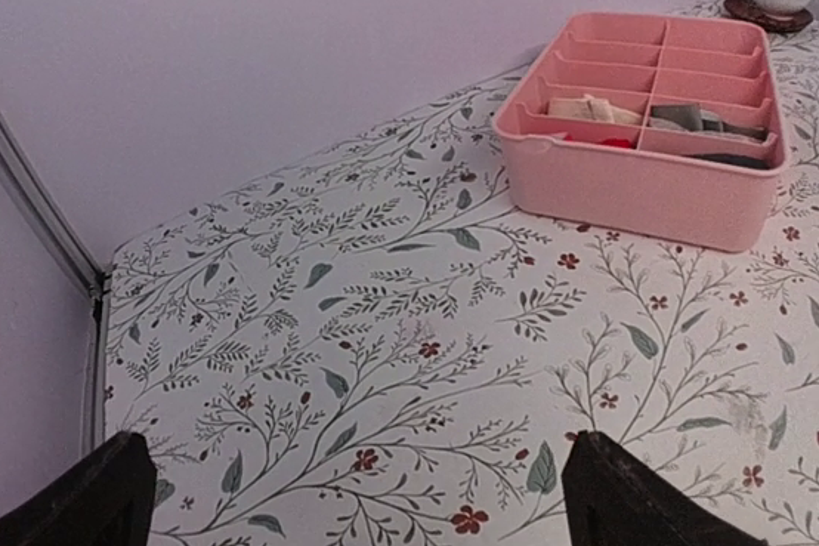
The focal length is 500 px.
the move, not forward, that aims the claw at the grey cloth at pixel (695, 119) (mm)? No need to be exact. Number only. Positive means right and up. (284, 5)
Guess how far the tray at pixel (629, 182) is from the lens. (in mm) No need to be exact. Number only. 330
By how much, and which way, is the tray at pixel (629, 182) off to the side of the gripper (mm)? No need to be exact. Number only. Positive means right. 195
